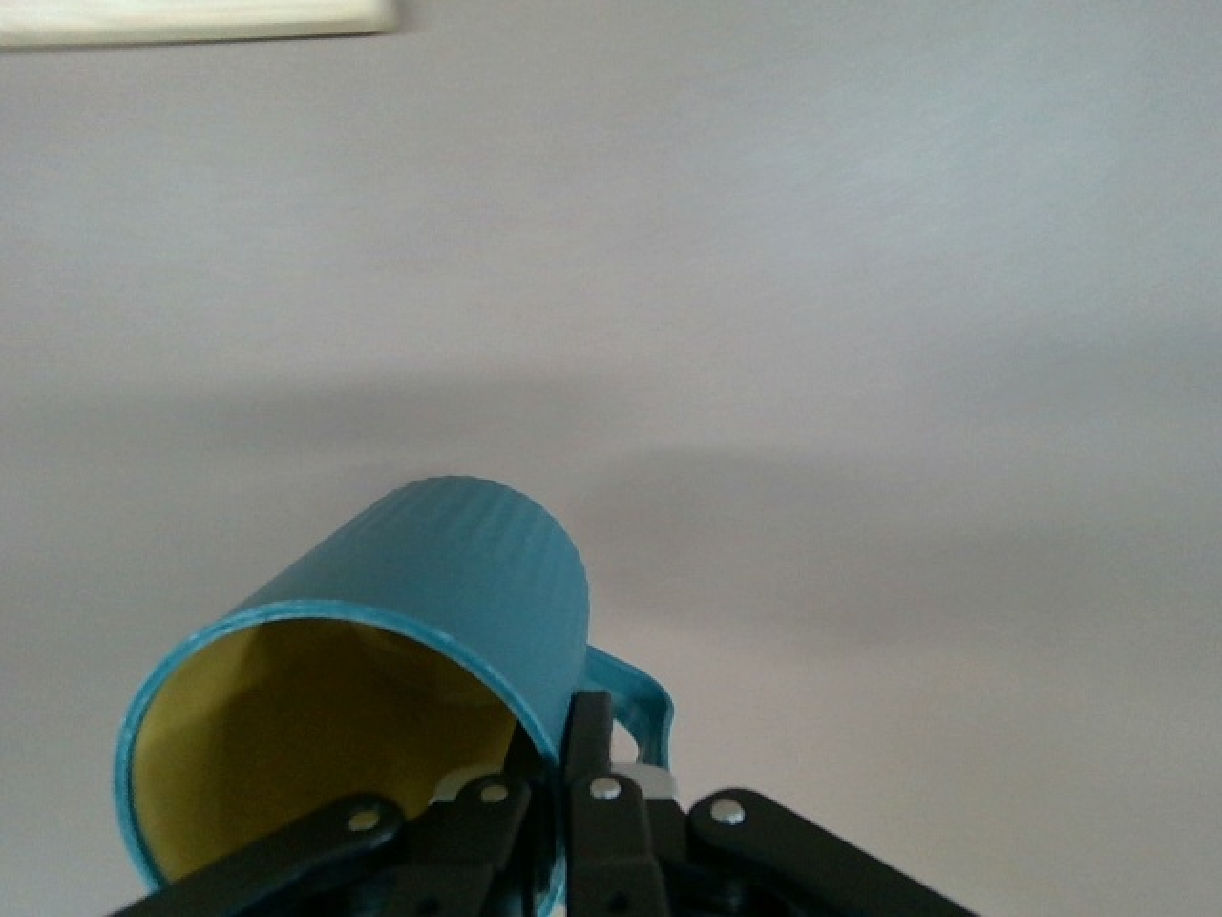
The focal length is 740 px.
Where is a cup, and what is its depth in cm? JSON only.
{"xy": [384, 669], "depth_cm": 22.4}
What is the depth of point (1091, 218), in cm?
27.9
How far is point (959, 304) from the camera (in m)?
0.288
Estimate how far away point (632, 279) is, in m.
0.291
